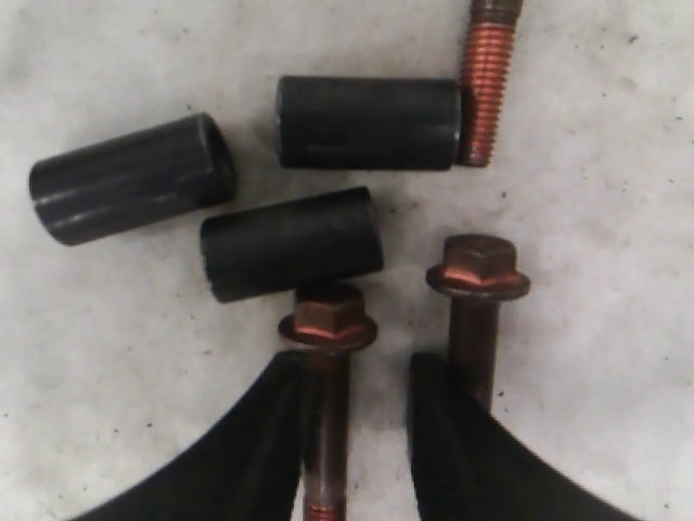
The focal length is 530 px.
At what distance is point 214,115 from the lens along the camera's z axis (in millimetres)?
111

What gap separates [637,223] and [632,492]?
64 millimetres

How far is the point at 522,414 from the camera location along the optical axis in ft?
0.41

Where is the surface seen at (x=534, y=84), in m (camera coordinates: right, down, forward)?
(0.039, -0.032, 0.112)

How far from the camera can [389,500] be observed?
126 millimetres

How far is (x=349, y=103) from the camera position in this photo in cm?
9.8

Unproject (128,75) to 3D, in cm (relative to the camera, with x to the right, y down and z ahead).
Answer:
(-4.5, -3.3, 11.0)

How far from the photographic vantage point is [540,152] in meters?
0.11

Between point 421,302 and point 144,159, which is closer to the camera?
point 144,159

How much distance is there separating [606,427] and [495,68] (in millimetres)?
85

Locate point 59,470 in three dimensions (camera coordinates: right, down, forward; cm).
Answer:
(-6.6, 5.3, 12.3)

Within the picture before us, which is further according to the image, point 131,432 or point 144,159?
point 131,432

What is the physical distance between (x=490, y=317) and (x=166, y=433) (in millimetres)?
77

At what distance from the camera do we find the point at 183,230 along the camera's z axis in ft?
0.38

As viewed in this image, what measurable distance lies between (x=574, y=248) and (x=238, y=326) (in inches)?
2.98

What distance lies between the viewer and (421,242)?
0.383 feet

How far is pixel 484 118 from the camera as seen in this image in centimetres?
10.6

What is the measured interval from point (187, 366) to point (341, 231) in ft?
0.16

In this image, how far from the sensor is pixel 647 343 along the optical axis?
4.80 inches

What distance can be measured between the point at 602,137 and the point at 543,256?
0.092ft
